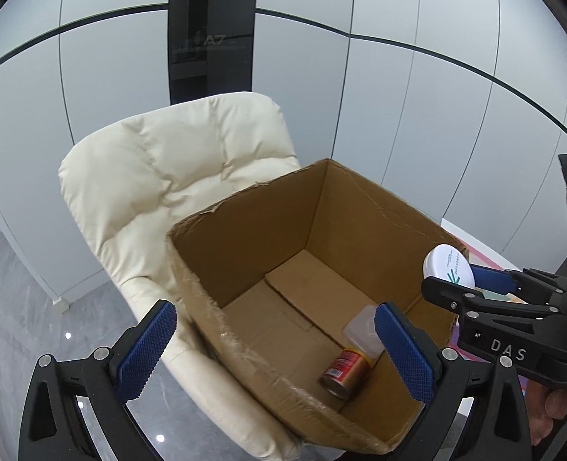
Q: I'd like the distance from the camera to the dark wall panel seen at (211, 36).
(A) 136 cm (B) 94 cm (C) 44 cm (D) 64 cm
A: D
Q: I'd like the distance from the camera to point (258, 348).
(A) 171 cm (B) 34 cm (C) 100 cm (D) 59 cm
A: B
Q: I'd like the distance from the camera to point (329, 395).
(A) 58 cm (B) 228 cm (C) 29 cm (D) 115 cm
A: C
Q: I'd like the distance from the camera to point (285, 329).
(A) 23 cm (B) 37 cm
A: B
